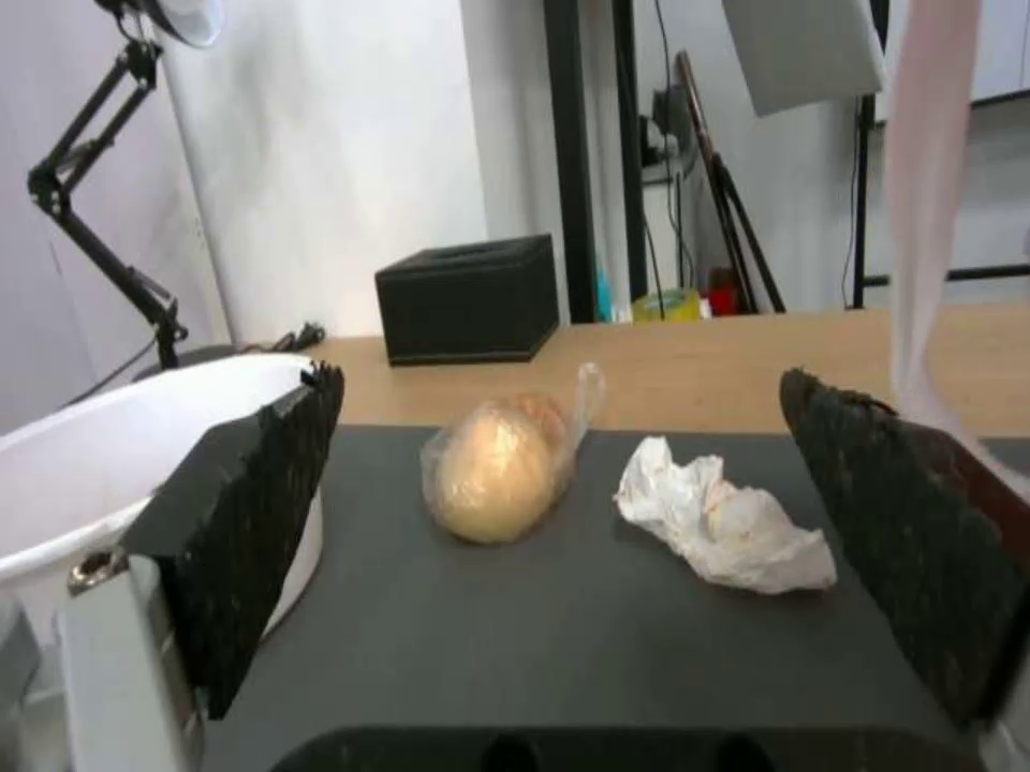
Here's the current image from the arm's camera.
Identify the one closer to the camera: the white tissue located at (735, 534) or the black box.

the white tissue

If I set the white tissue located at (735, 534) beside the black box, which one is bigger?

the black box

